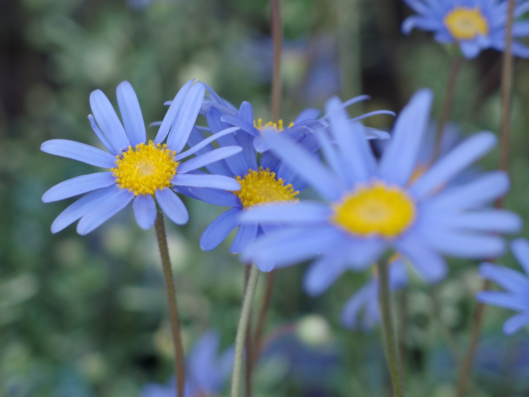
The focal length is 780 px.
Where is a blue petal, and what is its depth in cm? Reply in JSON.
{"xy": [406, 139], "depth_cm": 9.2}
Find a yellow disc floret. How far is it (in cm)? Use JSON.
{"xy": [375, 211], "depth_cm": 8.8}
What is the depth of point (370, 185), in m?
0.09
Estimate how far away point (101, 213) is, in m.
0.10
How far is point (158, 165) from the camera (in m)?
0.10
